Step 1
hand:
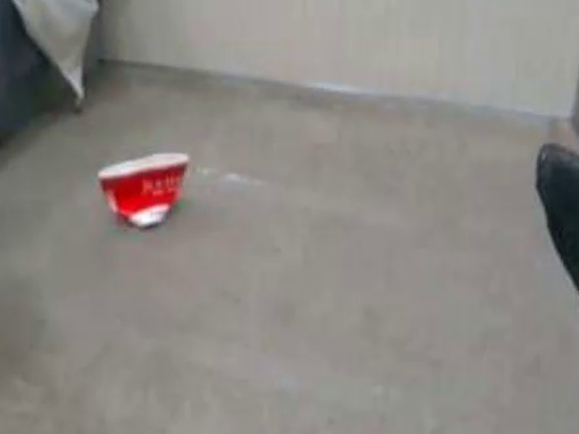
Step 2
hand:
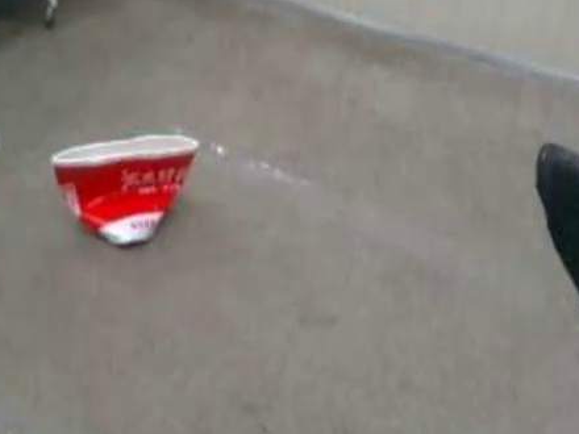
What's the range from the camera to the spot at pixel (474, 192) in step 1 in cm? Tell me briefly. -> Somewhere near 125 centimetres.
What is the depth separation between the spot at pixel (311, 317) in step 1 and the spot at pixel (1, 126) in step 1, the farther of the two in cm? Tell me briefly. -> Looks like 37 centimetres.
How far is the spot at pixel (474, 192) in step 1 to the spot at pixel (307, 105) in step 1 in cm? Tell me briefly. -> approx 44 centimetres
